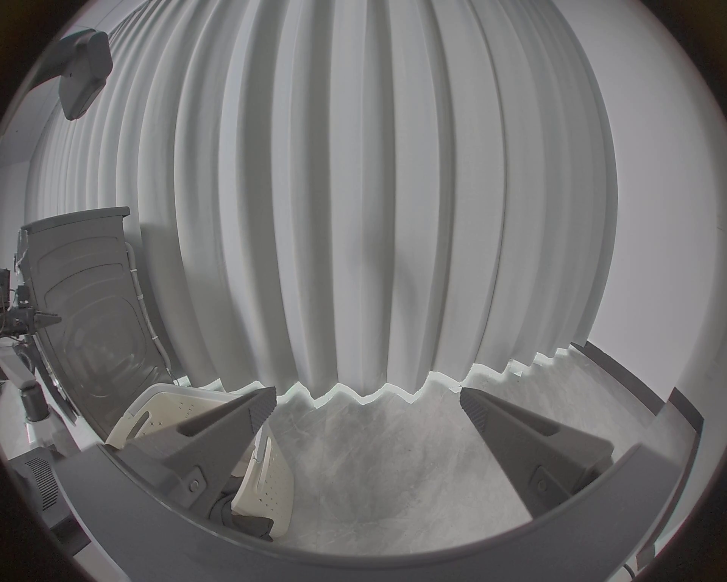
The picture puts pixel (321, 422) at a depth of 0.653 meters.
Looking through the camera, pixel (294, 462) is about 0.488 meters away.
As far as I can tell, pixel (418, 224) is 0.575 meters from the camera.
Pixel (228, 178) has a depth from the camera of 0.482 meters.
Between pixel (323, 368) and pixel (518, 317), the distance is 0.837 meters.
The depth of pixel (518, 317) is 0.703 meters.
